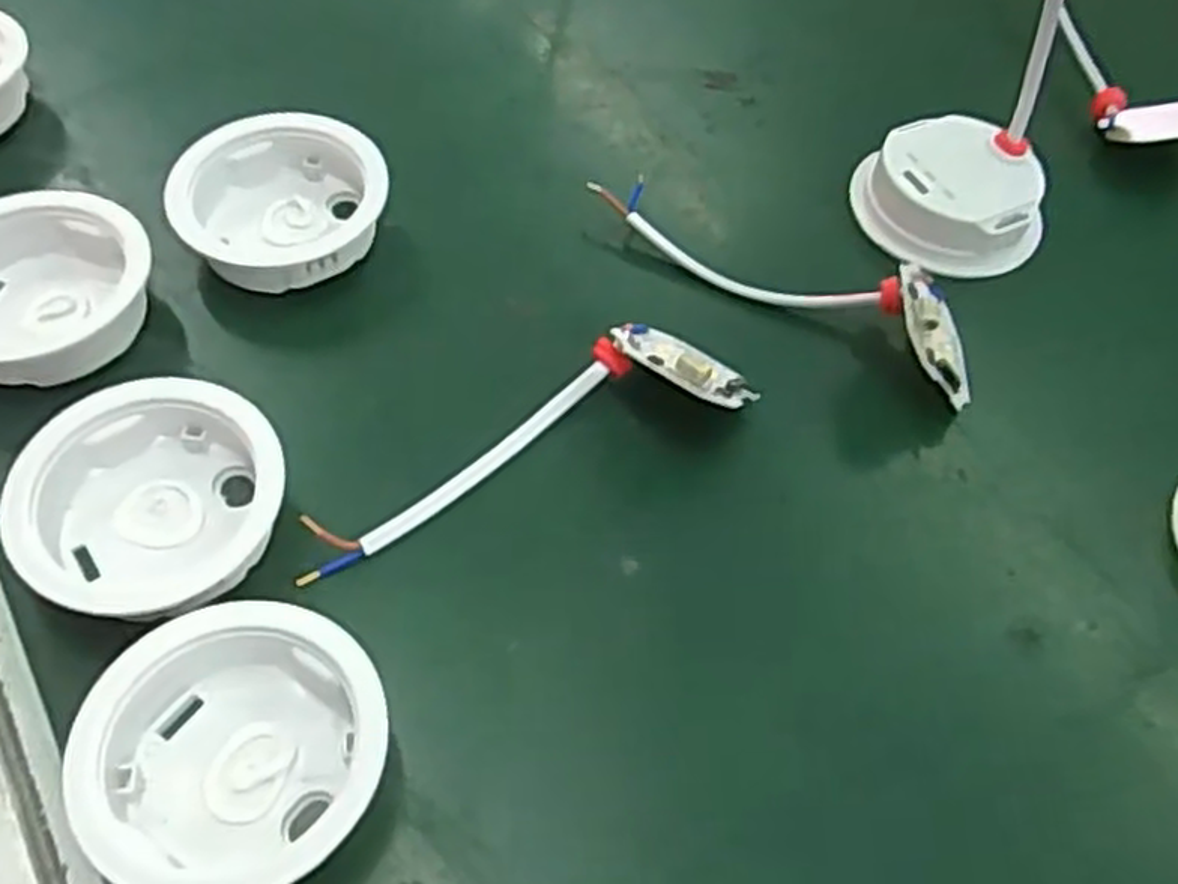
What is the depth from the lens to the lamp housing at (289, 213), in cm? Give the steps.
Opposite edges: (162, 199), (387, 199)
True size across the view ≈ 8.0 cm
Size in the image = 387 - 162 = 225 px
Focal length ≈ 1060 px
Distance from the camera = focal length × true size / size in the image = 1060 × 8.0 / 225 = 37.7 cm
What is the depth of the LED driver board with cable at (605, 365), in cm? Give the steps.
Opposite edges: (295, 582), (757, 393)
True size across the view ≈ 15.2 cm
Size in the image = √((757 - 295)² + (582 - 393)²) = 499 px
Distance from the camera = focal length × true size / size in the image = 1060 × 15.2 / 499 = 32.3 cm
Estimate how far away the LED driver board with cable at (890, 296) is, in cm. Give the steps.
Opposite edges: (587, 182), (967, 380)
True size across the view ≈ 15.1 cm
Size in the image = √((967 - 587)² + (380 - 182)²) = 428 px
Distance from the camera = focal length × true size / size in the image = 1060 × 15.1 / 428 = 37.4 cm
